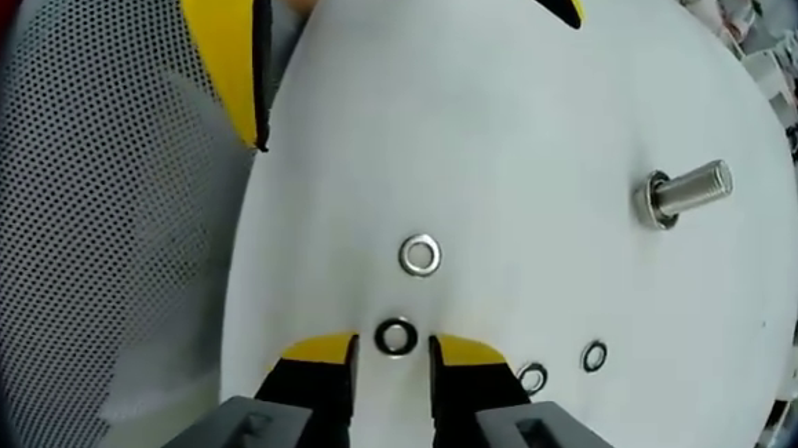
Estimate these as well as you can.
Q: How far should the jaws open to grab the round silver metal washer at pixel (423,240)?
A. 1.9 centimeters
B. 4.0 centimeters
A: A.
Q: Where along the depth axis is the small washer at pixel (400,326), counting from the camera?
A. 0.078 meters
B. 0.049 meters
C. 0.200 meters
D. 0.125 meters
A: D.
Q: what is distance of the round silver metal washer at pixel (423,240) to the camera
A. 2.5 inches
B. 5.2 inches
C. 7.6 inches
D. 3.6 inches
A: B.
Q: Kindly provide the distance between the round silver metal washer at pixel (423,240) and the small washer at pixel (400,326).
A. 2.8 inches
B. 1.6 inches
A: B.
